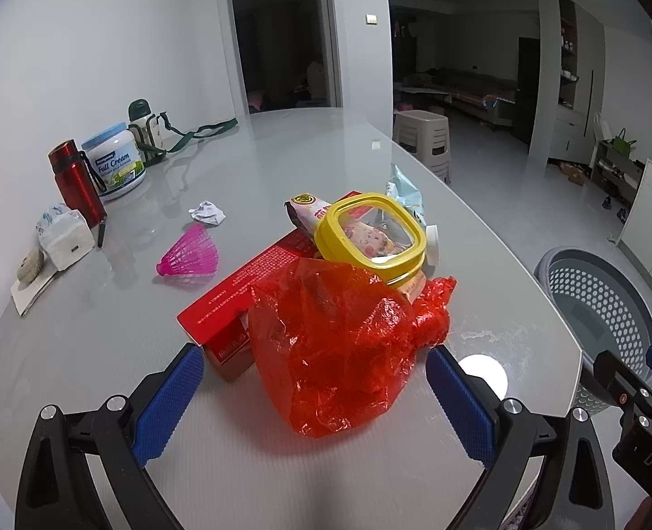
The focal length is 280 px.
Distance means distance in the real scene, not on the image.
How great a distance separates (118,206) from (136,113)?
0.311 m

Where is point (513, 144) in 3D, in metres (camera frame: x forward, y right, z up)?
(3.030, 2.697, 1.723)

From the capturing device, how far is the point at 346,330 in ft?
0.428

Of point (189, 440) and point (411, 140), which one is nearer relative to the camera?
point (189, 440)

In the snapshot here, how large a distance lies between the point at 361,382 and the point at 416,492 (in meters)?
0.087

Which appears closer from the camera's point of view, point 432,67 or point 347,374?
point 347,374

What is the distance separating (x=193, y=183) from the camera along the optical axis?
1.577 feet

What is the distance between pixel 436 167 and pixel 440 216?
153.0 centimetres

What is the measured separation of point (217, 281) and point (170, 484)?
0.200 m

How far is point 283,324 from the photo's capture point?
139 mm

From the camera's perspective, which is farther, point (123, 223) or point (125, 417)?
point (123, 223)

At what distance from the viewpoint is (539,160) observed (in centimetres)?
250.8

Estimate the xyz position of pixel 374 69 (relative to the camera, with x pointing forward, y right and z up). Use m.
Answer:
(1.771, 0.393, 1.530)

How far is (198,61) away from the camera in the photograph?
4.842 ft

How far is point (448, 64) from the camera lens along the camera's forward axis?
4.867 m

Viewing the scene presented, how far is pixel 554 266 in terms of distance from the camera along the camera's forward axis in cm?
31.3

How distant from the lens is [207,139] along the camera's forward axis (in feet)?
2.456

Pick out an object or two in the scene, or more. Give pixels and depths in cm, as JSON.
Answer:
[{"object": "long red carton", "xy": [243, 291], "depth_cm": 18.3}, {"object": "Full Cream tub", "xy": [115, 165], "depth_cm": 44.5}, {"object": "yellow-rimmed lid", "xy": [372, 237], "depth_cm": 19.5}, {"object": "crumpled red plastic bag", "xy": [338, 350], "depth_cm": 13.3}, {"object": "pink shuttlecock", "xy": [191, 255], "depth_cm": 26.6}, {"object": "glossy grey table", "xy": [297, 146], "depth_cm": 57.8}]
